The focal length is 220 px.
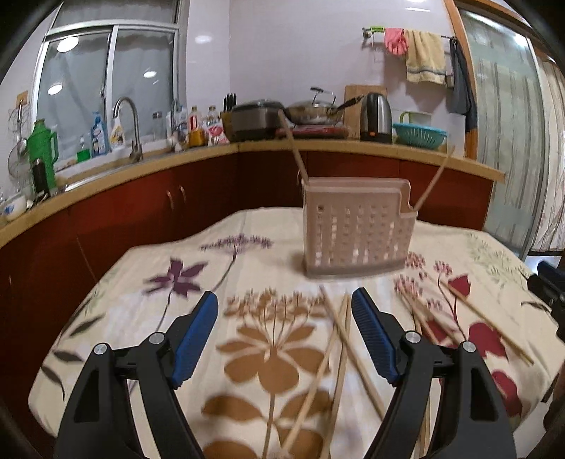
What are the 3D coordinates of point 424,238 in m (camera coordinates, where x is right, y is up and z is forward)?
(0.332, -0.004, 0.433)

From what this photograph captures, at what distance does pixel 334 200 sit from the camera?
10.80 inches

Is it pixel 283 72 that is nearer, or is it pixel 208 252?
pixel 208 252

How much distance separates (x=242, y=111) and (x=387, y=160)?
2.554ft

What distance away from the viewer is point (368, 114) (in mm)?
730

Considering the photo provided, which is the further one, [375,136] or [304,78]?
[304,78]

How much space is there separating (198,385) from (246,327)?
0.328 ft

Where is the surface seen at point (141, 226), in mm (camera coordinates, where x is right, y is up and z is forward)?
(-489, 35, 625)

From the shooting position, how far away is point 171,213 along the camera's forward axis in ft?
2.38

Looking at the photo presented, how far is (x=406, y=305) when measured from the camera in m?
0.26

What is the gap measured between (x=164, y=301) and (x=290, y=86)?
147.3 centimetres

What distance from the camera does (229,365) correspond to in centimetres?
20.3

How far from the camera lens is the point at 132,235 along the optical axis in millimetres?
599

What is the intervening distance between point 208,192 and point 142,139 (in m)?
0.75

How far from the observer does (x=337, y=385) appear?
0.572 ft

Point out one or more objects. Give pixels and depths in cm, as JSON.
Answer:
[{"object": "pale wooden chopsticks", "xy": [341, 369], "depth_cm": 19.3}, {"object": "flowered tablecloth", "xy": [148, 311], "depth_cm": 27.1}]

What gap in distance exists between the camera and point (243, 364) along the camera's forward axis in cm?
20.5

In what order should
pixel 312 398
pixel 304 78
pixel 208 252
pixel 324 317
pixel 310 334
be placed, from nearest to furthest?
pixel 312 398 < pixel 310 334 < pixel 324 317 < pixel 208 252 < pixel 304 78
